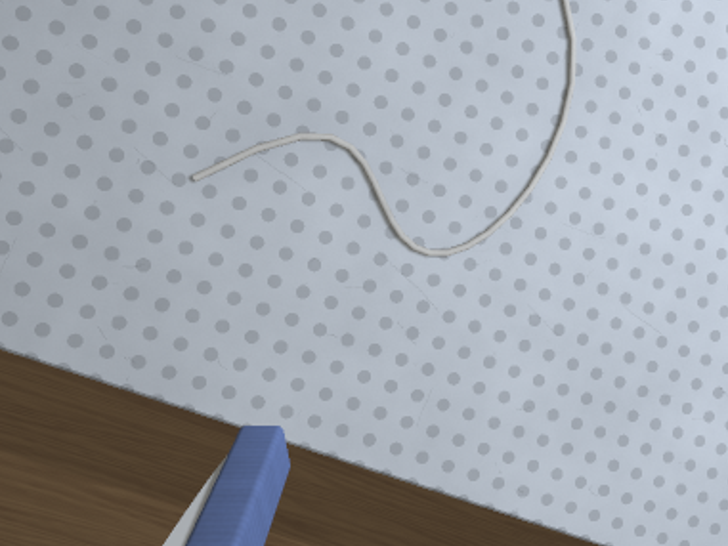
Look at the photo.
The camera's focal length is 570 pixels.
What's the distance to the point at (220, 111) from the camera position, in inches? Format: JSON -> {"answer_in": 11.0}
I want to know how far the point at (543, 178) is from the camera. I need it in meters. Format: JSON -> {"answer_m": 0.283}
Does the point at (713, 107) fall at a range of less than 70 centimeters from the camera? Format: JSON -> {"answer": true}
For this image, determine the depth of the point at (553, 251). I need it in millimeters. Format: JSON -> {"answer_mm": 285}
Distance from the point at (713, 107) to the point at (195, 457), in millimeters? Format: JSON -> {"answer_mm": 859}
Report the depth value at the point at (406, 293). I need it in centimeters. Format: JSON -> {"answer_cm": 28.7}
